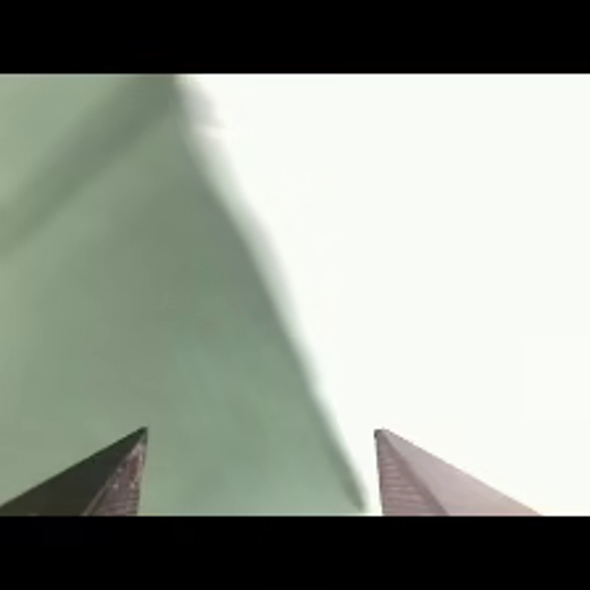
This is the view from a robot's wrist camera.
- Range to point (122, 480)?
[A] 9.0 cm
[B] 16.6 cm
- [B]
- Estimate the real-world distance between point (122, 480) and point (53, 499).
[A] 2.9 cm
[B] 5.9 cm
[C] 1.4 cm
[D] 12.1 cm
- [A]
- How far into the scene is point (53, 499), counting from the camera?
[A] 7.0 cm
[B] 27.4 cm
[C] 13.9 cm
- [C]
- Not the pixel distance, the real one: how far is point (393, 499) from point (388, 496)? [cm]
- 0.5 cm
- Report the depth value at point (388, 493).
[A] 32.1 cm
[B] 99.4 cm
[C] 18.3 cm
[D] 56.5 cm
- [C]
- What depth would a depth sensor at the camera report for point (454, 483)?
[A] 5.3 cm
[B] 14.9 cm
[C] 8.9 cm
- [B]
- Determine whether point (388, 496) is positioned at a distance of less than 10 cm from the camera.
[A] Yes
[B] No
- [B]
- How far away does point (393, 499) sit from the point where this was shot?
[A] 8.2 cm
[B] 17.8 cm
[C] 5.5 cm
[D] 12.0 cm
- [B]
